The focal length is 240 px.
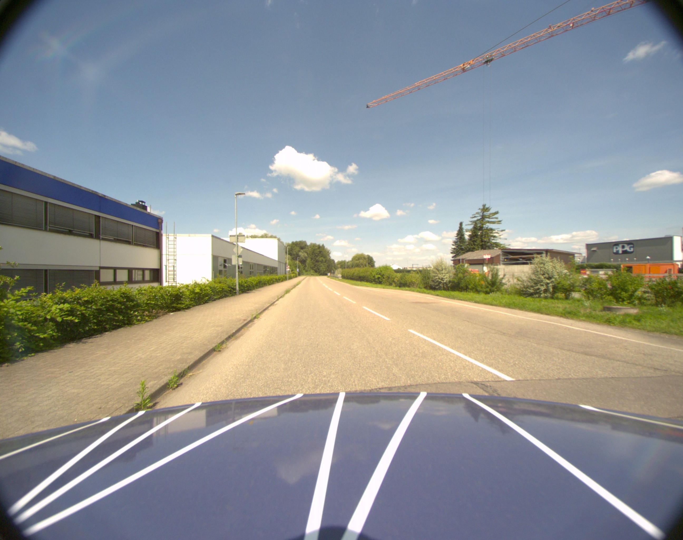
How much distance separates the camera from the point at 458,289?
1928 centimetres

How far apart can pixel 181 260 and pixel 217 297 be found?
306 inches

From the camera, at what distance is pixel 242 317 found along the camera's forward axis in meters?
8.75

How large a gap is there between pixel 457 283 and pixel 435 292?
1.88 meters

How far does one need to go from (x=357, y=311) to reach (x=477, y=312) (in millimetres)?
5073

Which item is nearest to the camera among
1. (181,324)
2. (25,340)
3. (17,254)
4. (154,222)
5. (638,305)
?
(25,340)

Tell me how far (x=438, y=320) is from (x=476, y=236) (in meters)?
59.8

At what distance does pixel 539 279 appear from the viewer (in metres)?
13.6

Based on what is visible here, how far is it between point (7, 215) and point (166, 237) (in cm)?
777

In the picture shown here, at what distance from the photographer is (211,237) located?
18.2m

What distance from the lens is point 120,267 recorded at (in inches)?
552

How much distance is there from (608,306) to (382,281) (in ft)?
66.8

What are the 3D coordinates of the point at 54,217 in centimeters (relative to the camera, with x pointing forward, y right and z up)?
(1057, -1273, 245)

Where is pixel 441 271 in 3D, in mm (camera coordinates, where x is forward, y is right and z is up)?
(19788, 8117, 123)

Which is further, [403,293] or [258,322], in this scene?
[403,293]

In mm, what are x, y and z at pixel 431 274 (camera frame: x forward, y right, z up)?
(19843, 7328, -134)

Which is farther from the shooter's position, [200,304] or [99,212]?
[99,212]

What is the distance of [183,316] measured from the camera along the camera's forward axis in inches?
341

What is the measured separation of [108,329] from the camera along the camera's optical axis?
584 centimetres

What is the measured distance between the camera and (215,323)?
7626 mm

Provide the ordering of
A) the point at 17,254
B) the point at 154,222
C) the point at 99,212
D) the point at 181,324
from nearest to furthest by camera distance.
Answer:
1. the point at 181,324
2. the point at 17,254
3. the point at 99,212
4. the point at 154,222

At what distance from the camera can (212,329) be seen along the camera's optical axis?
6893 millimetres

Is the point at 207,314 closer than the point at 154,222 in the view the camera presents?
Yes
